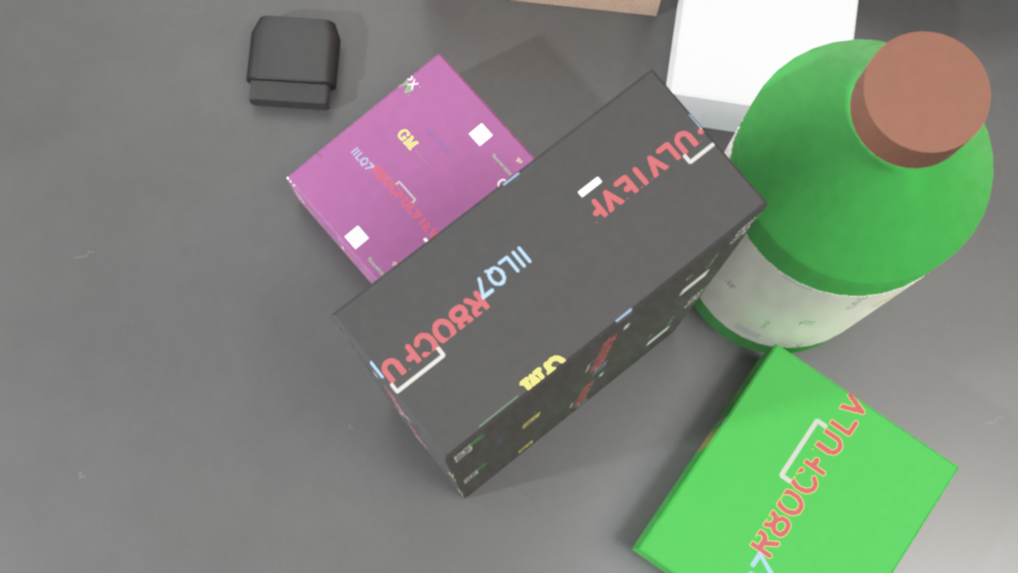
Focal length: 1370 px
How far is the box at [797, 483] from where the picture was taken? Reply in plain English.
Maybe 455 millimetres.
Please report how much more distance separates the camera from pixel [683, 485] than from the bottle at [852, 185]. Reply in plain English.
About 108 millimetres.
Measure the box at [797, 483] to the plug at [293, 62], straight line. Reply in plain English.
approx 233 millimetres
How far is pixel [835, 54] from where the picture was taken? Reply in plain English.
About 370 millimetres.
